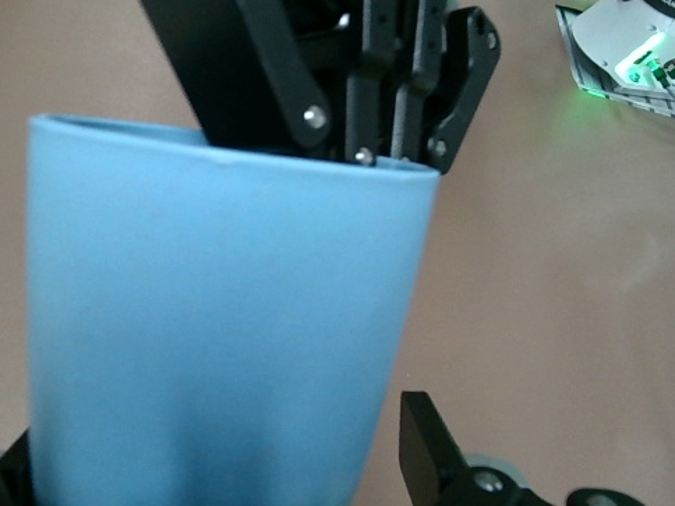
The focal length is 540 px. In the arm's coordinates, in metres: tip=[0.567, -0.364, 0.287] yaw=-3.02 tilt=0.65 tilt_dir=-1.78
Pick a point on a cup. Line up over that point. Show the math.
Cup: at (222, 329)
Spot straight below the gripper: (247, 401)
Gap right in the picture ≈ -0.019 m
Gap up in the picture ≈ -0.001 m
Picture right, in the arm's axes = (cos(yaw), sin(yaw)) = (cos(-3.02), sin(-3.02)) = (-0.993, -0.121)
Picture up, in the arm's axes = (-sin(yaw), cos(yaw)) = (0.121, -0.993)
Move = gap right * picture right + gap up * picture up = -0.019 * (-0.993, -0.121) + (-0.001) * (0.121, -0.993) = (0.019, 0.003) m
Target = tip + move = (0.567, -0.364) + (0.019, 0.003) = (0.586, -0.361) m
Distance to move = sqrt(0.019^2 + 0.003^2) = 0.019 m
Lined up to begin with (within 0.02 m)? 0.019 < 0.02, so yes
